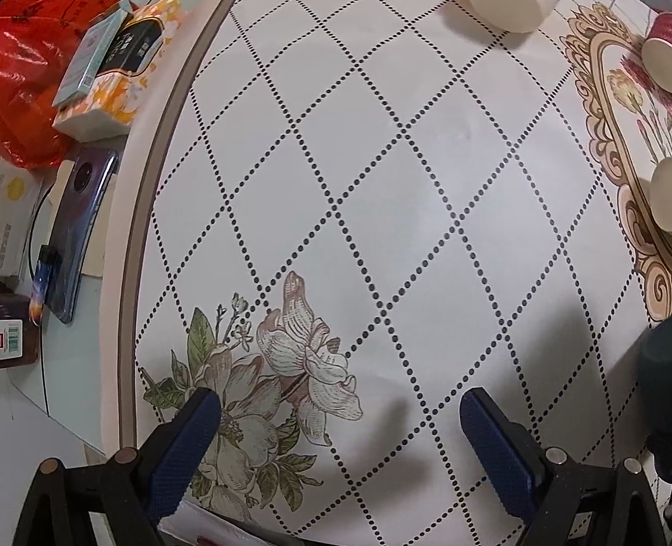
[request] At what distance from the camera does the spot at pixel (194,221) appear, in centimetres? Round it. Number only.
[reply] 18
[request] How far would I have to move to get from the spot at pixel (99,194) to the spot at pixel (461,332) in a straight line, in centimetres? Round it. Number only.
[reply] 28
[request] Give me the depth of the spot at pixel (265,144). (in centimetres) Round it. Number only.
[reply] 18
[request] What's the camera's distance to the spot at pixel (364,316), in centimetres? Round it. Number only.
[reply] 16
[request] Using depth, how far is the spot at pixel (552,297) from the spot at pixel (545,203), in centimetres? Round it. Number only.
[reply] 5
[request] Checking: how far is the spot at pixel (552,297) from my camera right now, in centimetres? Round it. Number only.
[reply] 14
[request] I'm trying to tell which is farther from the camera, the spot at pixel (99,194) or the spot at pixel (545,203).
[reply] spot at pixel (99,194)
